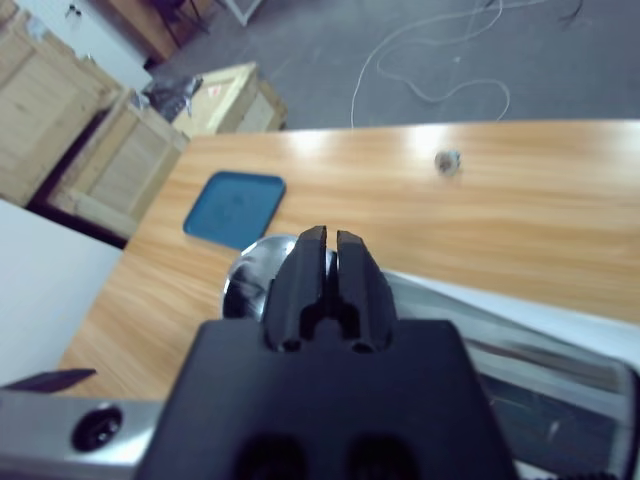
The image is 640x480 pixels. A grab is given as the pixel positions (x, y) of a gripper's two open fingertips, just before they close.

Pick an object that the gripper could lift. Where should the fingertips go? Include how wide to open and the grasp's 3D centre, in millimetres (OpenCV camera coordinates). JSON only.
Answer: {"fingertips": [[447, 147], [448, 185]], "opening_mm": 68, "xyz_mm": [175, -127, 432]}

